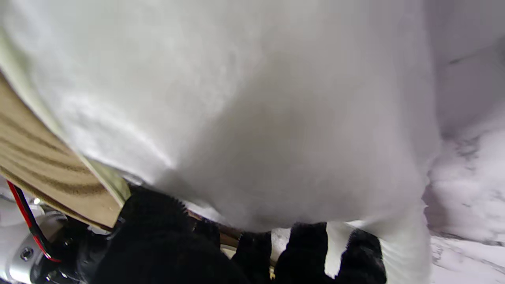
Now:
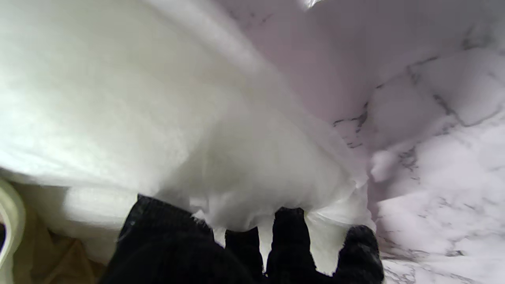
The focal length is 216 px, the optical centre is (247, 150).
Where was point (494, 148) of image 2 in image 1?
out of view
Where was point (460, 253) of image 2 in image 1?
[500, 244]
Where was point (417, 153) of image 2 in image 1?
[480, 142]
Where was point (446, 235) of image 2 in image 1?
[490, 226]
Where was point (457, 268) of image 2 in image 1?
[491, 256]
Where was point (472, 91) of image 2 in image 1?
out of view
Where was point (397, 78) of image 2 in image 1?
[480, 52]
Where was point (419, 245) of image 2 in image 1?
[455, 230]
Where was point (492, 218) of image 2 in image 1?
out of view
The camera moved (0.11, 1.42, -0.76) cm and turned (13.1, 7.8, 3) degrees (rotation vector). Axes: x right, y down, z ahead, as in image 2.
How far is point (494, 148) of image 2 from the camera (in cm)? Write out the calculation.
Same point in image 1: out of view, so can't triangulate
Depth by eye ≈ 10.8 cm
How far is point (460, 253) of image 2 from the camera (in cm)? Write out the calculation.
Same point in image 1: (500, 244)
Lens distortion: too large to triangulate
Depth by eye ≈ 16.7 cm
